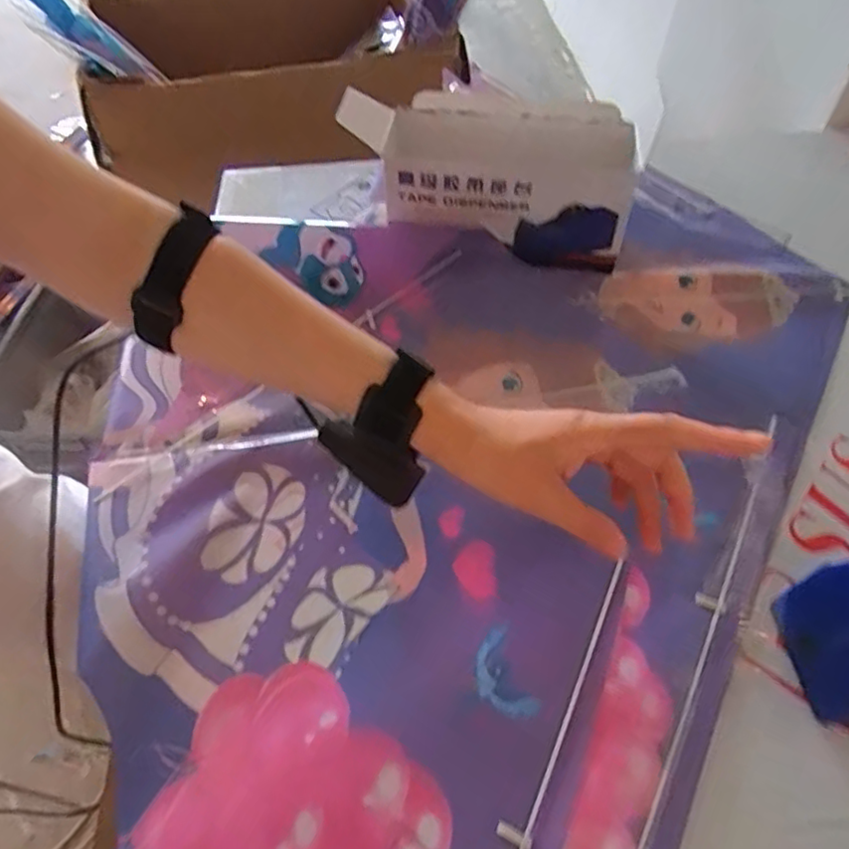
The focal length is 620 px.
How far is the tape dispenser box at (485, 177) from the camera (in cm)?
55.0
